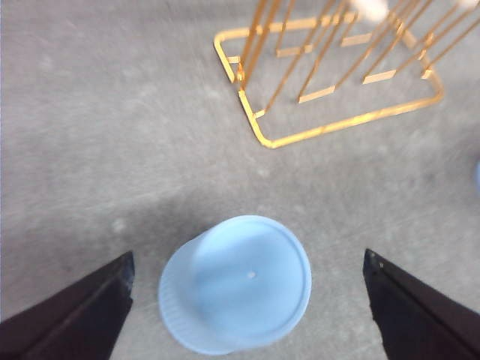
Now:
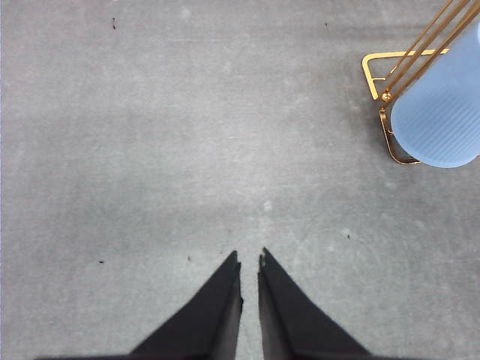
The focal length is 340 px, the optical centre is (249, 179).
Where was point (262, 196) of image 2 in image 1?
[109, 213]
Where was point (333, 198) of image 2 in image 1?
[200, 199]
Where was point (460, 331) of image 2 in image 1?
[358, 317]
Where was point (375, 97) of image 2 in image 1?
[232, 80]
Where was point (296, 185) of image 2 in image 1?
[154, 192]
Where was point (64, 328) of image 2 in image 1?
out of view
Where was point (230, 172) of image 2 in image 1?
[63, 191]
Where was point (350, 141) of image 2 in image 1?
[212, 131]
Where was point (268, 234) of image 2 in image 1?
hidden
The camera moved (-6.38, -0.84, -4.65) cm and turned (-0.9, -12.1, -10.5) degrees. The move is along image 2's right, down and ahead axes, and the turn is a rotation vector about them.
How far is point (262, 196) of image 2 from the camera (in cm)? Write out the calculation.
Same point in image 1: (109, 213)
Lens distortion: small
Without the rotation = (109, 213) rotated by (0.9, 12.1, 10.5) degrees = (184, 188)
Disparity in x = 184 - 262 = -78 px
Pixels from centre = 184 - 249 = -65 px
Depth = (focal length * move right - pixels from centre * move ahead) / disparity = (340 * (-6.38) - (-65) * (-4.65)) / (-78) = (-2169.2 - 302.25) / (-78) = -2471.45 / (-78) = 31.7 cm
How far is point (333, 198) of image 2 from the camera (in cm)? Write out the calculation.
Same point in image 1: (200, 199)
Lens distortion: small
Without the rotation = (200, 199) rotated by (0.9, 12.1, 10.5) degrees = (269, 191)
Disparity in x = 269 - 333 = -64 px
Pixels from centre = 269 - 249 = 20 px
Depth = (focal length * move right - pixels from centre * move ahead) / disparity = (340 * (-6.38) - 20 * (-4.65)) / (-64) = (-2169.2 - (-93)) / (-64) = -2076.2 / (-64) = 32.4 cm
